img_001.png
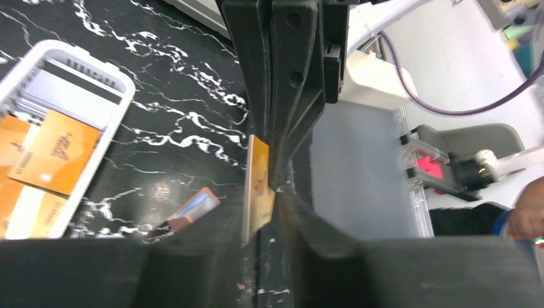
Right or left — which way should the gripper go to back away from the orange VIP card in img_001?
right
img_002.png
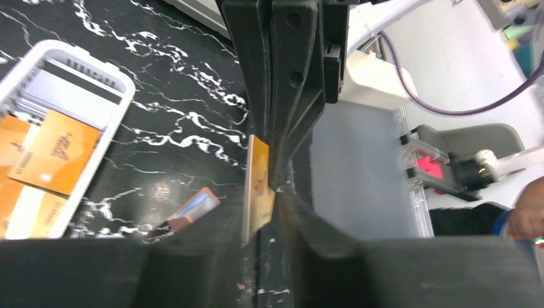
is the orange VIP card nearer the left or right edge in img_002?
left
